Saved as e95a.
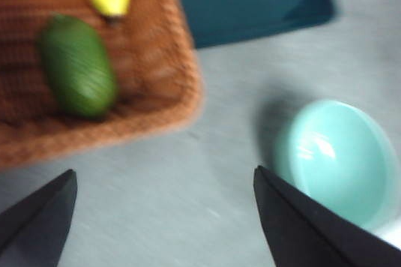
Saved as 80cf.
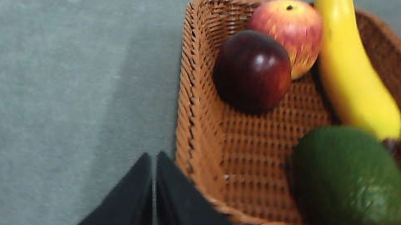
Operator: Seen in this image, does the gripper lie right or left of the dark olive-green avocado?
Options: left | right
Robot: left
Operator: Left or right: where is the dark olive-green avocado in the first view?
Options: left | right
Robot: left
